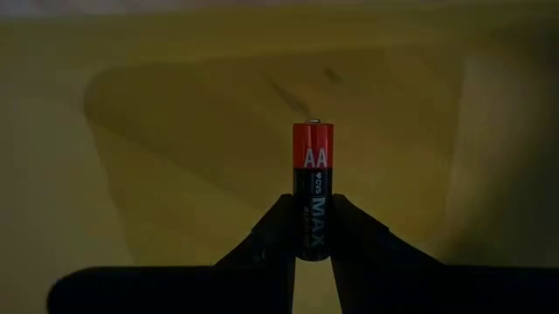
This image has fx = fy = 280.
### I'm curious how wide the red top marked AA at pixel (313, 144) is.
Just about 0.5 inches.

